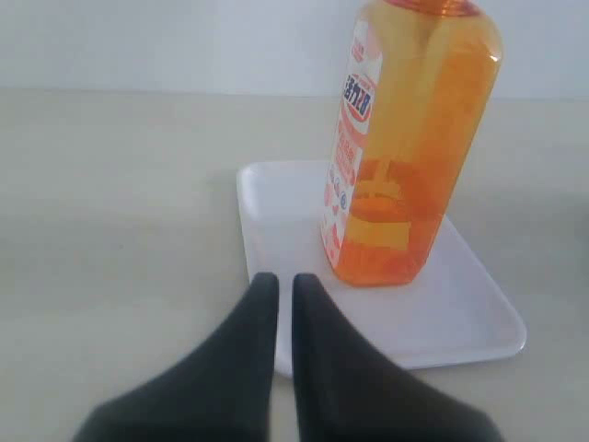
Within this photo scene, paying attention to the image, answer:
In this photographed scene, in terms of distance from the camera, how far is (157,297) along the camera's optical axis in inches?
13.59

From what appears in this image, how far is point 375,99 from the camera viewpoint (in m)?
0.280

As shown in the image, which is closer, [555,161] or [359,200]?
[359,200]

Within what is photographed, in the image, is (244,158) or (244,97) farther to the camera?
(244,97)

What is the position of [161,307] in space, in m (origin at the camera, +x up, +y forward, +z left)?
(-0.079, 0.338, 0.097)

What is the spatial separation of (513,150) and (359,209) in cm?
35.1

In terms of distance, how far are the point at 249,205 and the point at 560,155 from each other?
15.97 inches

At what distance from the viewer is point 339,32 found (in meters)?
0.633

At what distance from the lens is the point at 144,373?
29.4 cm

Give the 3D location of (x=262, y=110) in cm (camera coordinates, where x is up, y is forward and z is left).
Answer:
(12.7, 63.5, 4.2)

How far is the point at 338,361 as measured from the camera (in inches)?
3.14

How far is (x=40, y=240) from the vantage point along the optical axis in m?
0.389

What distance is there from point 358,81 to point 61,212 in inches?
11.68

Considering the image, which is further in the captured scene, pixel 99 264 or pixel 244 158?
pixel 244 158

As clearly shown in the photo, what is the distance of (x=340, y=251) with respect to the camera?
35.4 centimetres

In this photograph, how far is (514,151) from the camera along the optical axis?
0.577 meters

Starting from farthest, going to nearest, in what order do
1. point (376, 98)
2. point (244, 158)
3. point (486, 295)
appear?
point (244, 158) > point (486, 295) > point (376, 98)

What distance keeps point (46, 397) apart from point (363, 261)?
0.228 metres

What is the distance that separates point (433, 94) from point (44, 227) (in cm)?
34.1

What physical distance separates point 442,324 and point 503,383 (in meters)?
0.055

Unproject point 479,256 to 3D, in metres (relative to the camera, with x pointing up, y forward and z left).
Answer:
(-0.050, 0.406, -0.167)

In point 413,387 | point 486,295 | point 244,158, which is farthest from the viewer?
point 244,158

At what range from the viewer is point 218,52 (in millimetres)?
635
